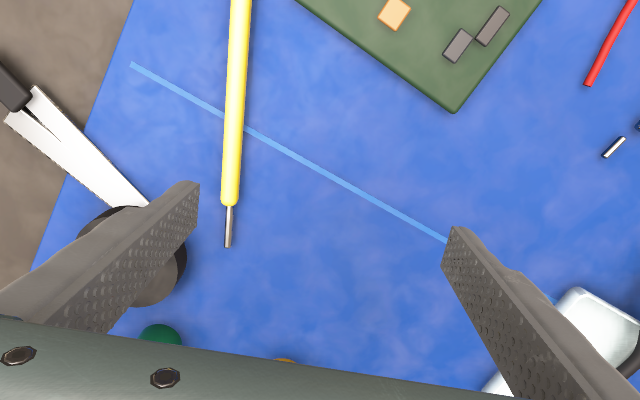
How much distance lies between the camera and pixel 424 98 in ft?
1.299

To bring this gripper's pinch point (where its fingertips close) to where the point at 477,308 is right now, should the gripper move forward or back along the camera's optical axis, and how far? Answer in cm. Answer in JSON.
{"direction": "back", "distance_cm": 4.5}

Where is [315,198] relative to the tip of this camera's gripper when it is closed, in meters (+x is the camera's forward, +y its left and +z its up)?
(0.222, 0.007, 0.015)

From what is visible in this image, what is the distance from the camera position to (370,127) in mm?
405

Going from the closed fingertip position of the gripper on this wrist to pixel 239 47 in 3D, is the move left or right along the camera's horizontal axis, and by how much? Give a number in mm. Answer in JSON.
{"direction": "left", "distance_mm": 75}

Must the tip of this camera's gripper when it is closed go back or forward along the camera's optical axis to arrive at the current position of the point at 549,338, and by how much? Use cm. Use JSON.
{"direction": "back", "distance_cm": 8.8}

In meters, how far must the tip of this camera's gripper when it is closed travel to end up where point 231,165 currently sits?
0.220

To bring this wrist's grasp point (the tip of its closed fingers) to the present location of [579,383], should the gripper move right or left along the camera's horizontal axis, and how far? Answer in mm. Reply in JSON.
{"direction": "right", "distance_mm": 64}

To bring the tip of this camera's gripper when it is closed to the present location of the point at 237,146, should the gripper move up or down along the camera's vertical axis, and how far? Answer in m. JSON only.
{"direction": "up", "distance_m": 0.066}

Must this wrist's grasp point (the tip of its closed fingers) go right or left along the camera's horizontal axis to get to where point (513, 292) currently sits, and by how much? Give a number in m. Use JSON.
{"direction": "right", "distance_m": 0.068}

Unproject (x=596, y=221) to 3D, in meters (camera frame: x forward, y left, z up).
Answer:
(0.431, -0.296, -0.023)

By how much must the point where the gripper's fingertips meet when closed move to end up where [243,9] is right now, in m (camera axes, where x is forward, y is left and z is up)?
(0.149, 0.069, 0.182)

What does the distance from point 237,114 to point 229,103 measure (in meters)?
0.012

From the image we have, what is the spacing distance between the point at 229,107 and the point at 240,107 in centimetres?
1.0

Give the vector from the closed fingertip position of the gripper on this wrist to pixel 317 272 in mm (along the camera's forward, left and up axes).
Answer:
(248, 5, -69)

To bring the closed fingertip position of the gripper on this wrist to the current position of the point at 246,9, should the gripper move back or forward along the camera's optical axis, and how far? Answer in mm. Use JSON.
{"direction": "forward", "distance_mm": 151}

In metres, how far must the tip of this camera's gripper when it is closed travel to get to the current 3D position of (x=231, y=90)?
0.224

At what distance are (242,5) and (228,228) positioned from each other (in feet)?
0.715

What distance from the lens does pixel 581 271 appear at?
450mm

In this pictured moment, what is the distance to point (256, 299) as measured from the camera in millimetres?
468
